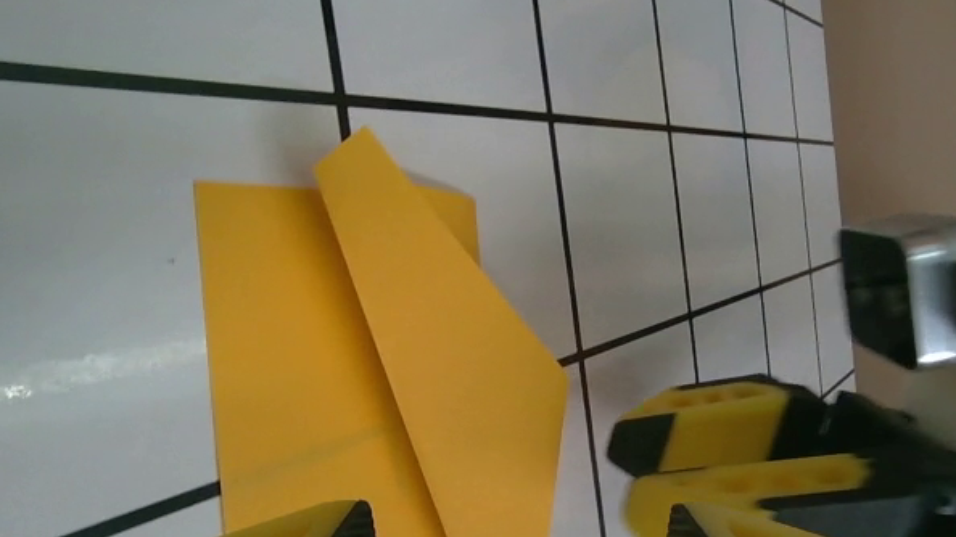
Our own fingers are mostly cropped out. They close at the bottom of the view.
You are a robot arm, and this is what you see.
Question: Fingertips to the paper at <377, 375>, what's the distance?
Answer: about 11.0 centimetres

